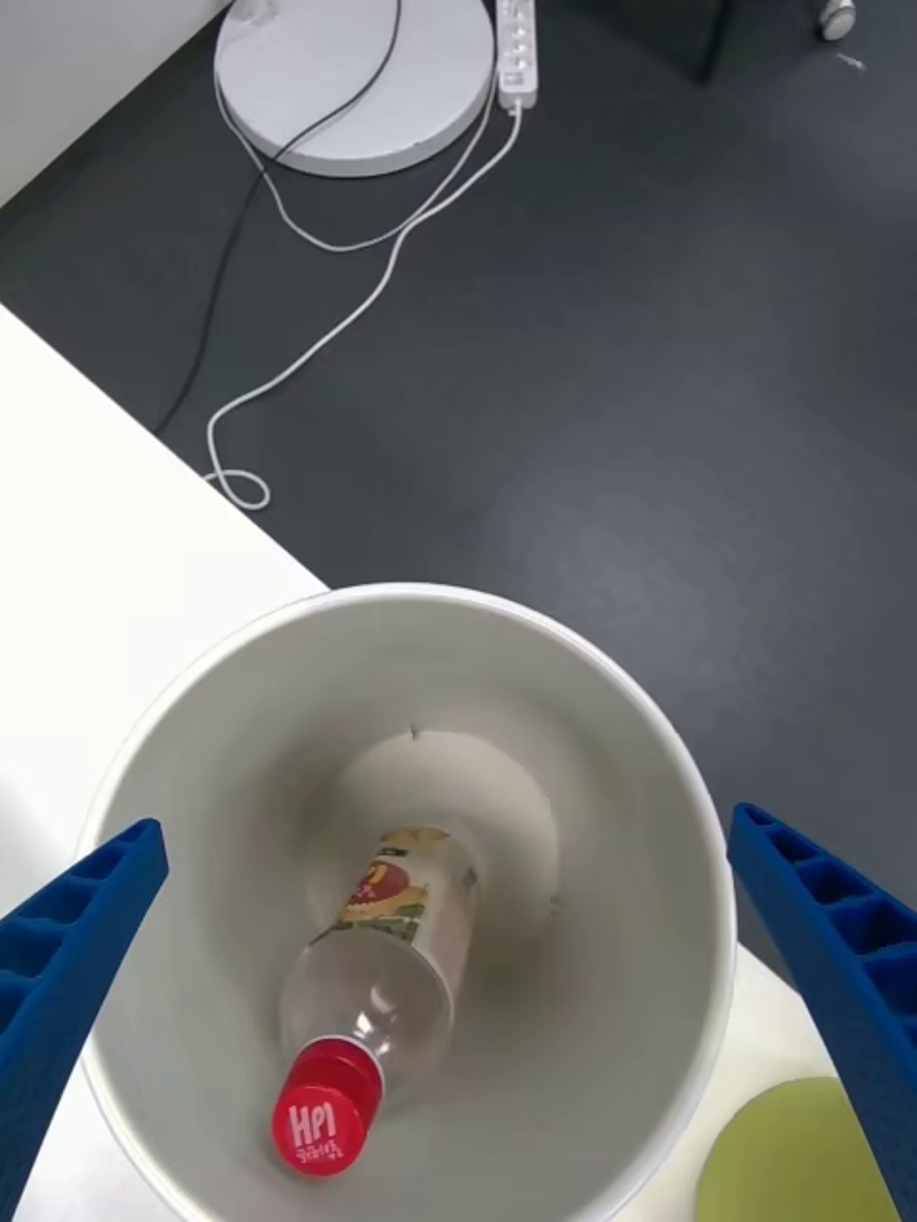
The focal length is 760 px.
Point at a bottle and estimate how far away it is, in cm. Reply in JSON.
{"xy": [371, 1007], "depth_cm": 27.0}
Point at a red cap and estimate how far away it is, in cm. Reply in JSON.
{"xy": [325, 1110], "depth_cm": 23.3}
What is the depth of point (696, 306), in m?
1.395
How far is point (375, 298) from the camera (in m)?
1.427
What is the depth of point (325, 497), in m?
1.318
